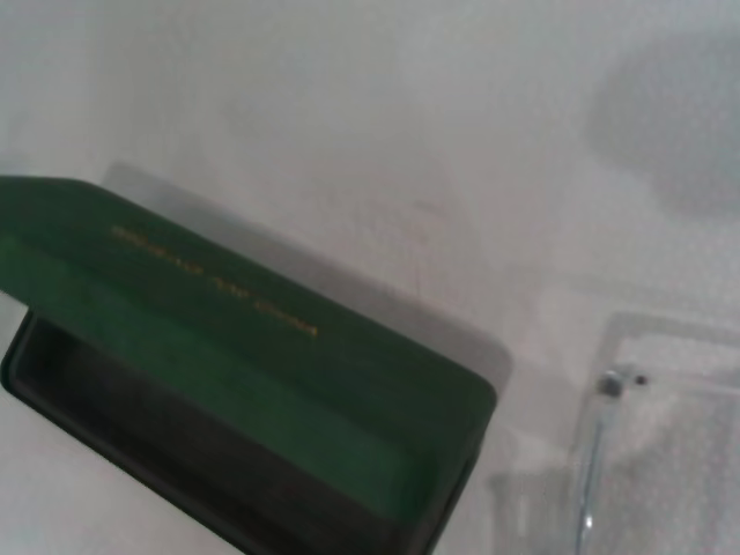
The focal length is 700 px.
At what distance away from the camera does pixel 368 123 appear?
0.230 meters

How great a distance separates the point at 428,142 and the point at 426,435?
4.19 inches

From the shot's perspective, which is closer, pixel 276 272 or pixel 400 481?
pixel 400 481

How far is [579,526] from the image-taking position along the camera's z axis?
190 millimetres

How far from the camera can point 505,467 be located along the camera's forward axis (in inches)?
7.83

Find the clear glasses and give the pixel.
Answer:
(649, 451)

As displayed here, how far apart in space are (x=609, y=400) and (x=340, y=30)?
0.147 metres

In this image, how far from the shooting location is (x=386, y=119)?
0.748 feet

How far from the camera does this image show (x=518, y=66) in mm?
219

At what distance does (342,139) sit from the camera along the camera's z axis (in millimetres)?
231

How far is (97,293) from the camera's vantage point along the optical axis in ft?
0.520

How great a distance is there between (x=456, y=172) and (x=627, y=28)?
6.6cm

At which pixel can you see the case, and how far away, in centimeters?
(267, 359), 15.4 centimeters

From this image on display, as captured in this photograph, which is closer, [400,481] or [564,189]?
[400,481]

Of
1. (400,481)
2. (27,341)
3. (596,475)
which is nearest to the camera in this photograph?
(400,481)

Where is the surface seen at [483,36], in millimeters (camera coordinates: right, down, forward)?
(34, -77, 224)

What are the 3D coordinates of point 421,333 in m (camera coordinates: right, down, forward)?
(0.013, 0.017, 0.212)

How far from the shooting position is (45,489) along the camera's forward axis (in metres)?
0.262

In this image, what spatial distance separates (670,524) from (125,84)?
232mm
